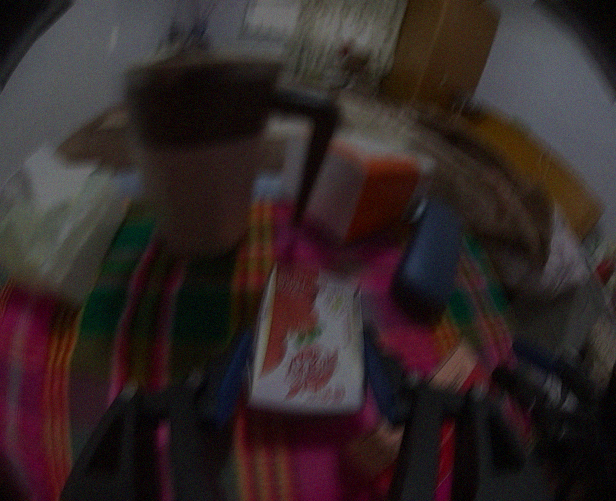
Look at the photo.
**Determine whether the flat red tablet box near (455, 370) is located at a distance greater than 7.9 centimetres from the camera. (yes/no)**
Yes.

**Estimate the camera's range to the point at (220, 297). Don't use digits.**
Fourteen centimetres.

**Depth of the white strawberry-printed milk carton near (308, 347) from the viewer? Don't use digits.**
Ten centimetres.

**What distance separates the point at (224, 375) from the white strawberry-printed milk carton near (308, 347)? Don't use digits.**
Four centimetres.

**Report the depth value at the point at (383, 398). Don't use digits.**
Eight centimetres.

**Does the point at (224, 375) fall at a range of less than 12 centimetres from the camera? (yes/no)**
Yes.

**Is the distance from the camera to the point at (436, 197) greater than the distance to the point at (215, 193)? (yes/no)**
Yes.

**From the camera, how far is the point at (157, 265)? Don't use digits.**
Fourteen centimetres.

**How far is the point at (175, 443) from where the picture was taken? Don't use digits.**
Five centimetres.

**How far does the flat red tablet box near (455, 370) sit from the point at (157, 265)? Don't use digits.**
Twenty-one centimetres.

